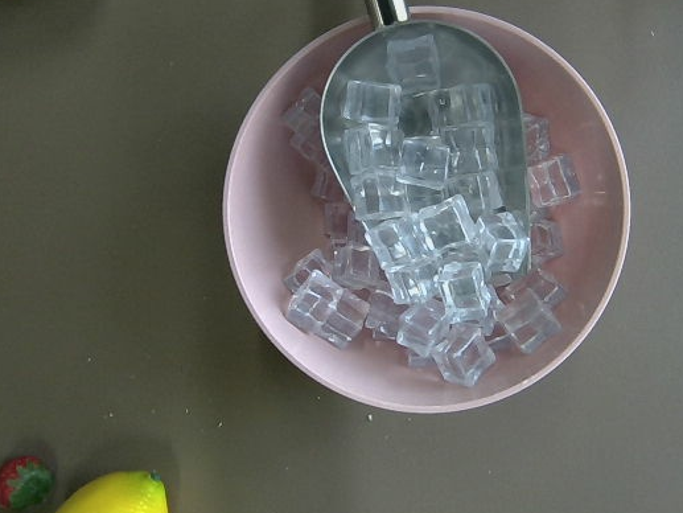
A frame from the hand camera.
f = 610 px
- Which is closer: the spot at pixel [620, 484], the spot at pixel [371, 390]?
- the spot at pixel [371, 390]
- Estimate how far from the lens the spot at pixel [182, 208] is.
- 40.8cm
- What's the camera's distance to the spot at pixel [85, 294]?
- 41.5cm
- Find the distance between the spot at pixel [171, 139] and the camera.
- 40.7cm
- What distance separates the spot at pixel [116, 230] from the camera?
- 41.2cm
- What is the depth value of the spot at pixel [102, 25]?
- 40.9cm
